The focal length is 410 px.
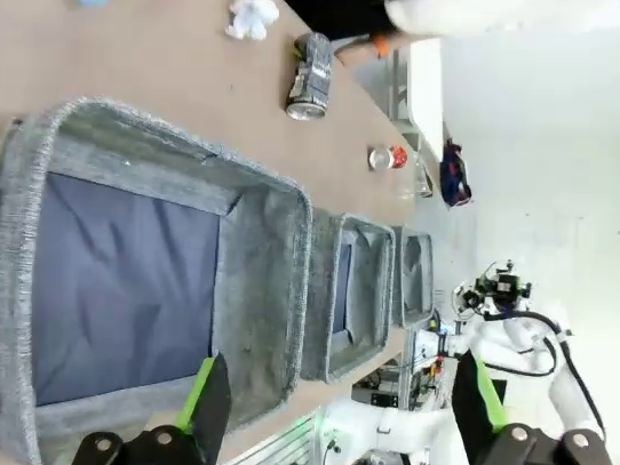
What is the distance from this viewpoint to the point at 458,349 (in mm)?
2084

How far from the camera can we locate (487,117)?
3107 mm

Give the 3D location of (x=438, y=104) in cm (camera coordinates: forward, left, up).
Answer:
(161.8, -52.9, 53.7)

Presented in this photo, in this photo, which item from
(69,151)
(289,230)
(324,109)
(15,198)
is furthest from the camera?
(324,109)

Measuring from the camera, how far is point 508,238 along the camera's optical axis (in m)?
3.36

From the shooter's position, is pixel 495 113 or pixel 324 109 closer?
pixel 324 109

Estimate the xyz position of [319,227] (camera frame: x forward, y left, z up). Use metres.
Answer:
(0.496, -0.012, 0.006)

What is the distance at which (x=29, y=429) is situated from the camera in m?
0.15

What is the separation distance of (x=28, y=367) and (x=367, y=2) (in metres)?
0.76

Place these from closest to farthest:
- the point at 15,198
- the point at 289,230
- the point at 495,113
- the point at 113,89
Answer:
1. the point at 15,198
2. the point at 113,89
3. the point at 289,230
4. the point at 495,113

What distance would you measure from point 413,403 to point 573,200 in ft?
7.62

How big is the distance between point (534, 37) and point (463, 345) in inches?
71.72

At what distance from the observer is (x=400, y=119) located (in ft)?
4.32

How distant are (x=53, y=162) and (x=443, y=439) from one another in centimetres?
92.8

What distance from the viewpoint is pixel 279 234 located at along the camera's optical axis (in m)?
0.42

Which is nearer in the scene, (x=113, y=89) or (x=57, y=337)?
(x=57, y=337)

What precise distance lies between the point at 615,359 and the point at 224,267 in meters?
3.79

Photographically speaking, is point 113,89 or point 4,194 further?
point 113,89

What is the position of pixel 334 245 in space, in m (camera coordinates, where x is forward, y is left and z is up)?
(0.484, -0.029, -0.015)

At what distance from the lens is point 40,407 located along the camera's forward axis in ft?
0.75

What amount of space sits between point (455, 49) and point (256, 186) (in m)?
2.40

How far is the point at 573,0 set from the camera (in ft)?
1.72

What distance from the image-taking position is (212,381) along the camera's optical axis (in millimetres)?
120
